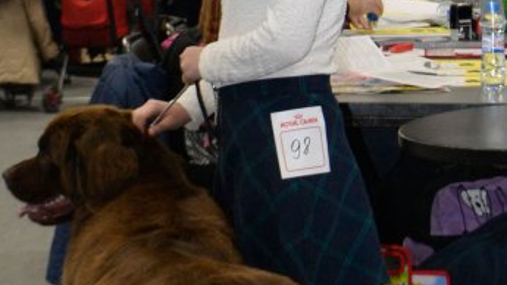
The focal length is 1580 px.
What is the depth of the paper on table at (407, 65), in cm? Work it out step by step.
Endpoints: (334, 58), (461, 76)
True size ~ 32.2 cm
Size in pixels = sqrt((461 - 334)**2 + (76 - 58)**2) = 128 px
Depth = focal length * true size / size in pixels = 1580 * 32.2 / 128 = 397.5 cm
